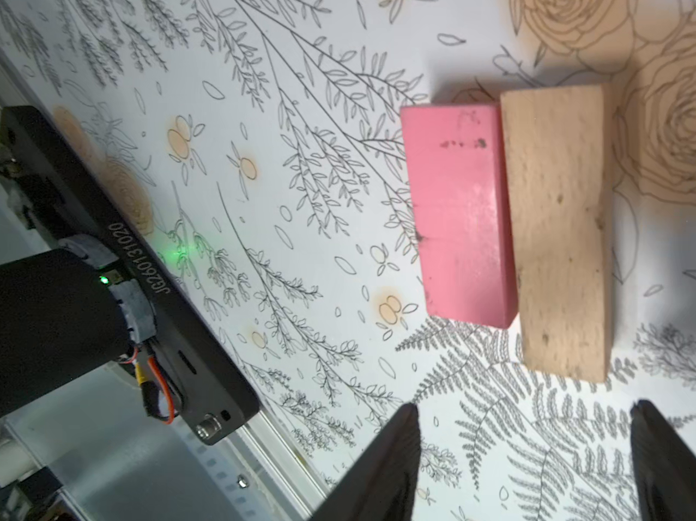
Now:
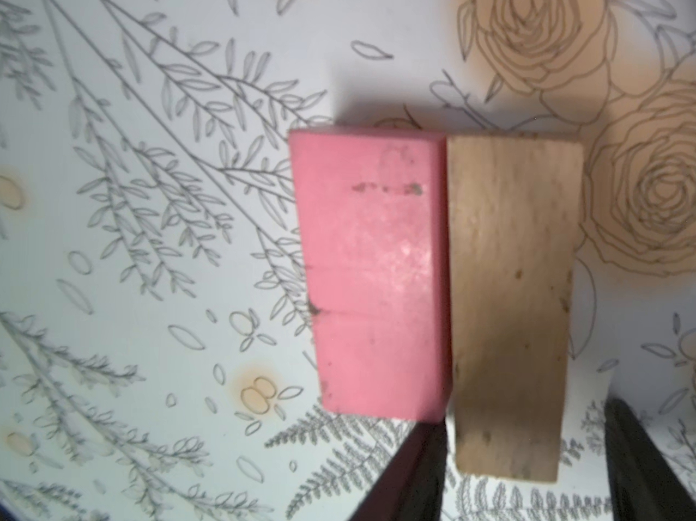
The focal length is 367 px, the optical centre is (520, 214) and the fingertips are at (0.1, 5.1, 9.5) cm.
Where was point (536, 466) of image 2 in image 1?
[586, 365]
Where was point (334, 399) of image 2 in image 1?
[433, 305]
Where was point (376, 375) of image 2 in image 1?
[461, 288]
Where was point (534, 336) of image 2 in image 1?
[576, 251]
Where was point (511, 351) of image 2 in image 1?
[559, 264]
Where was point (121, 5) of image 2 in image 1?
[302, 35]
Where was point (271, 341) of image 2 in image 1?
[396, 268]
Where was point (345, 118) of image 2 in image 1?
[437, 94]
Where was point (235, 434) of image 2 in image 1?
[376, 339]
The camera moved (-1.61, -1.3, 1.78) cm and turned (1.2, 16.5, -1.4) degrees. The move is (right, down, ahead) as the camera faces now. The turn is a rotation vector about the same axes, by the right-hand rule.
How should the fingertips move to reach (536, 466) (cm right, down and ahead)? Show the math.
In image 1: (586, 365)
Lens distortion: small
Without the rotation = (586, 365) rotated by (-1.2, -16.5, 1.4) degrees = (476, 373)
Parallax in y = 373 - 466 = -93 px
Pixels from centre = 373 - 214 = 159 px
Depth = (focal length · move down - pixels from centre · move ahead) / parallax = (367 · (-1.3) - 159 · 1.78) / (-93) = (-477.1 - 283.02) / (-93) = -760.12 / (-93) = 8.2 cm
Right of the camera ≈ 0.3 cm
Down from the camera ≈ 5.2 cm
Offset = (right, down, depth) - fingertips = (0.3, 5.2, 8.2) - (0.1, 5.1, 9.5) = (0.2, 0.1, -1.3) cm
Between the fingers? yes
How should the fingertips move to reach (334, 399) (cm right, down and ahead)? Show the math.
In image 1: (433, 305)
Lens distortion: small
Without the rotation = (433, 305) rotated by (-1.2, -16.5, 1.4) degrees = (306, 321)
Parallax in y = 321 - 399 = -78 px
Pixels from centre = 321 - 214 = 107 px
Depth = (focal length · move down - pixels from centre · move ahead) / parallax = (367 · (-1.3) - 107 · 1.78) / (-78) = (-477.1 - 190.46) / (-78) = -667.56 / (-78) = 8.6 cm
Right of the camera ≈ -4.4 cm
Down from the camera ≈ 4.0 cm
Offset = (right, down, depth) - fingertips = (-4.4, 4.0, 8.6) - (0.1, 5.1, 9.5) = (-4.5, -1.1, -0.9) cm
Between the fingers? maybe
